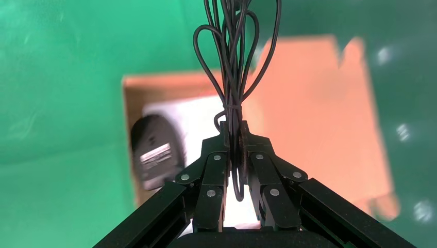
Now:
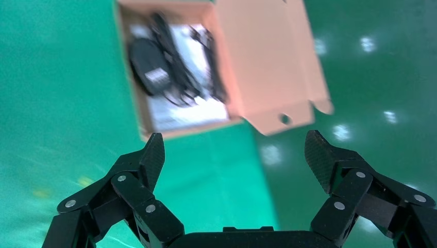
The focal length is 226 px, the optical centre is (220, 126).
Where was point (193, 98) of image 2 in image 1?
hidden
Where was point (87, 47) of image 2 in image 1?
[75, 131]
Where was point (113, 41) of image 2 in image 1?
[112, 119]
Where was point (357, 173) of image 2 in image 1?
on the gripper
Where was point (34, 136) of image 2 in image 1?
out of view
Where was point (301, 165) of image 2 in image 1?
out of view
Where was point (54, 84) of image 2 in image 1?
[22, 191]
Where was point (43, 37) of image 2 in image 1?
[12, 121]
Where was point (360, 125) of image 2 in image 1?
[411, 213]
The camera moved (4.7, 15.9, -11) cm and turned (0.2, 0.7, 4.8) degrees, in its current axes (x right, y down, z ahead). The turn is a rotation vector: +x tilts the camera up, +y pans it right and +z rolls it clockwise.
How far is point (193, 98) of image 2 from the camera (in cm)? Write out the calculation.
Same point in image 1: hidden, so can't triangulate
Depth ≈ 44.0 cm
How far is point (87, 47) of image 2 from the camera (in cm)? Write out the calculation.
Same point in image 1: (75, 131)
Lens distortion: small
With the camera's turn undone = (75, 131) rotated by (-0.2, -0.7, -4.8) degrees = (72, 144)
Disparity in y = 144 - 47 = 97 px
Pixels from centre = 144 - 126 = 18 px
Depth = (focal length · move down - pixels from centre · move ahead) / disparity = (226 · 15.9 - 18 · (-11)) / 97 = (3593.4 - (-198)) / 97 = 3791.4 / 97 = 39.1 cm
